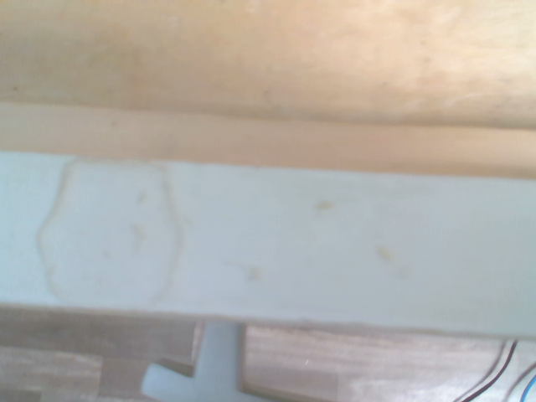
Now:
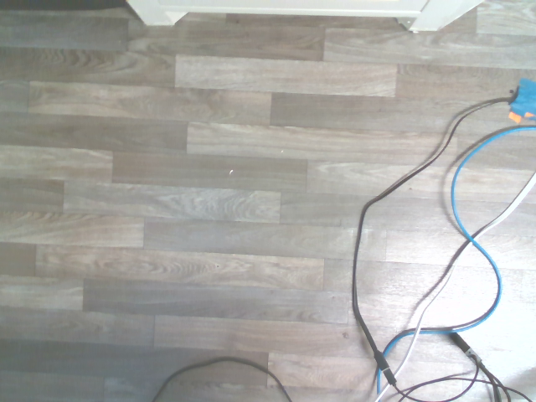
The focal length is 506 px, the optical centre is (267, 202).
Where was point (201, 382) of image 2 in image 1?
out of view
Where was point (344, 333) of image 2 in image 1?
out of view
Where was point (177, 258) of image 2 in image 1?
out of view
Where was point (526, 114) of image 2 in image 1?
out of view
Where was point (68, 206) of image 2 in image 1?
out of view
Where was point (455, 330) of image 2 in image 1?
out of view
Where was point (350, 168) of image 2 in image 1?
[390, 386]
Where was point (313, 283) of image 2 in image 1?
out of view
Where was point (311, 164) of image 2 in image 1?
[343, 379]
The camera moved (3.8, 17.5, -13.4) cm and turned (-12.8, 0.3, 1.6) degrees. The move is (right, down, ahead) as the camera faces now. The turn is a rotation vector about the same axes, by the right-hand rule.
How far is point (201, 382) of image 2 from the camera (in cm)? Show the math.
Same point in image 1: out of view, so can't triangulate
Depth ~ 106.9 cm
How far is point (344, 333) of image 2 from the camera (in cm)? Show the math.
Same point in image 1: out of view, so can't triangulate
Depth ~ 105.3 cm
